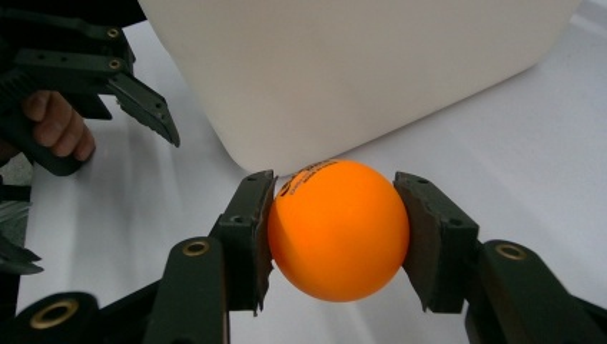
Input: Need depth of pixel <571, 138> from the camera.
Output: Around 19.3 cm
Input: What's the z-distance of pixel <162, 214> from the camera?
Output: Around 20.2 cm
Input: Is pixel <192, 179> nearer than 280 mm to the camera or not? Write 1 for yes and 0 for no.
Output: 1
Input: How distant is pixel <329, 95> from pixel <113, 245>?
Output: Around 16.1 cm
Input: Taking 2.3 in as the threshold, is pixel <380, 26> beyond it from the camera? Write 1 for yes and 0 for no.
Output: 1
